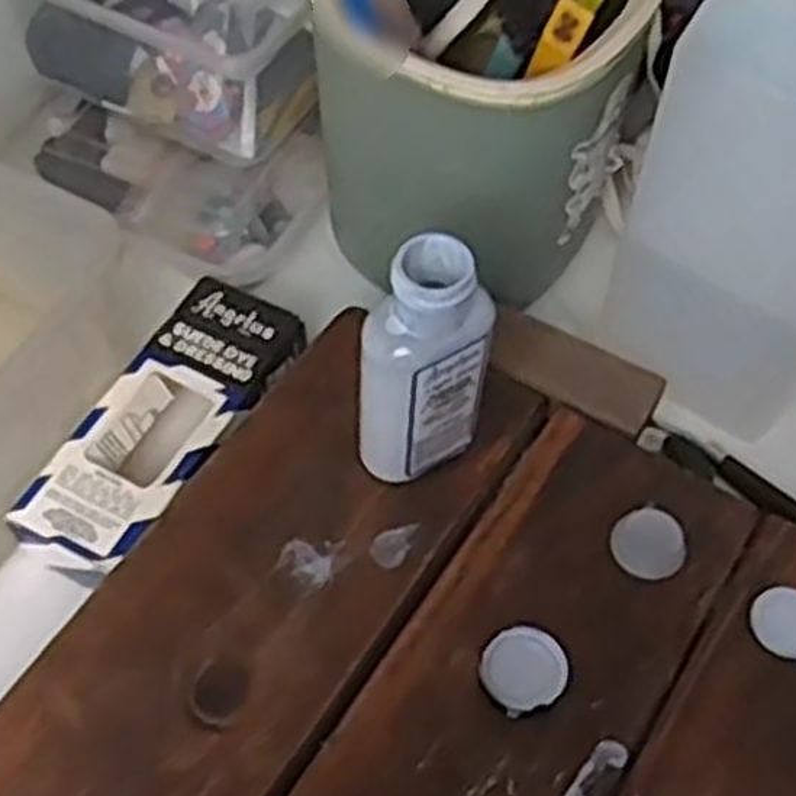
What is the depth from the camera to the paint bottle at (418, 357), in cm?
40.1
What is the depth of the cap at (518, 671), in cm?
39.1
